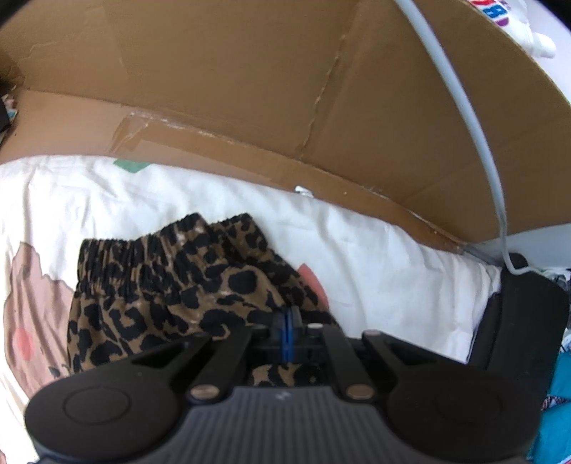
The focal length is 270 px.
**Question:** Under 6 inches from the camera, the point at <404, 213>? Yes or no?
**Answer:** no

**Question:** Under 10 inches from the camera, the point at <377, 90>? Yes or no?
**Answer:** yes

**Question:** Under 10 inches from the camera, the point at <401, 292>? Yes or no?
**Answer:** yes

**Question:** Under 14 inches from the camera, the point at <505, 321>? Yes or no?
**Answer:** yes

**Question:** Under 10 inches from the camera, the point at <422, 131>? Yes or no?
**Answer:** yes

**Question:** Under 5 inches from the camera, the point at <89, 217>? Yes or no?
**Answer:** no

